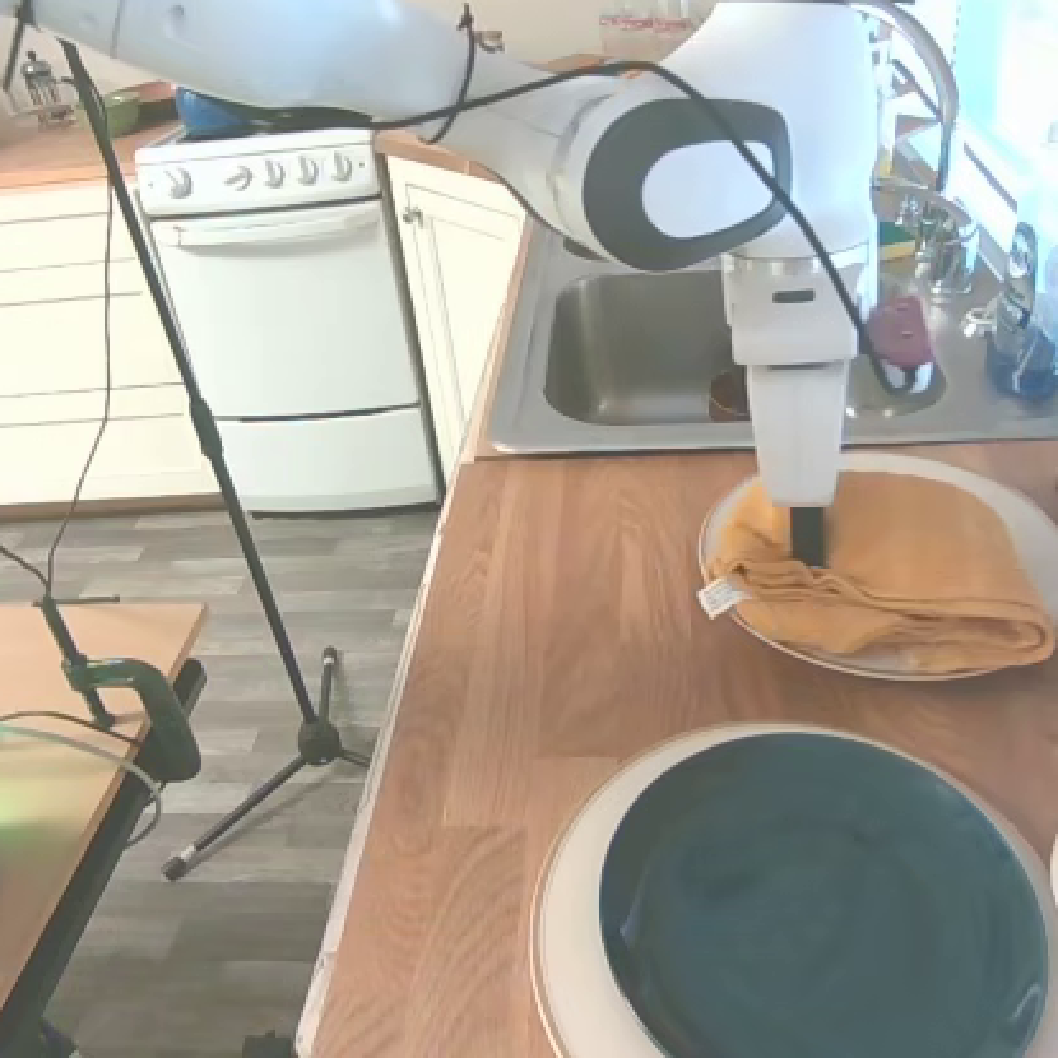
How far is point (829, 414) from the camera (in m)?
0.516
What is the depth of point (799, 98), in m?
0.499
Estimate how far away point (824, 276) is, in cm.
53.7
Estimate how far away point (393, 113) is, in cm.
54.7
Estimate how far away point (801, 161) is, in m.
0.511
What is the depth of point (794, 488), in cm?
53.5
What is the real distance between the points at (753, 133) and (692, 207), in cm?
4.5
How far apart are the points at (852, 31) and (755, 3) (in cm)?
5.1
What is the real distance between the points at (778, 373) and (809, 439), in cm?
3.8
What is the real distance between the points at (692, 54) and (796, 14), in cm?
5.3
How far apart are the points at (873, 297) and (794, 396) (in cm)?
8.3
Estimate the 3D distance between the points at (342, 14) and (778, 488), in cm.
31.9
